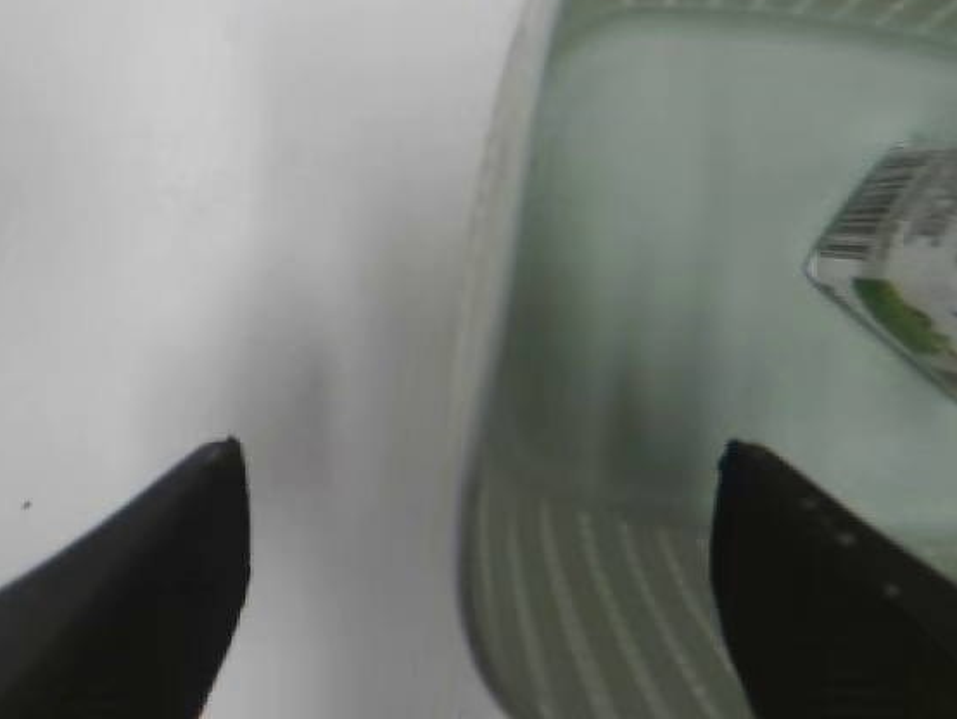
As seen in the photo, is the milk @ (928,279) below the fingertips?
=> no
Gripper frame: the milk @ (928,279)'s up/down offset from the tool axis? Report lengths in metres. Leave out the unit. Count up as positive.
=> +0.011
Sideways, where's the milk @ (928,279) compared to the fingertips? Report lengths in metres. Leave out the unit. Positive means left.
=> -0.093
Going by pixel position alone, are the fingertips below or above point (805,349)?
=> below
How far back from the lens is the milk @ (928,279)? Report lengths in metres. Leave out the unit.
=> 0.176
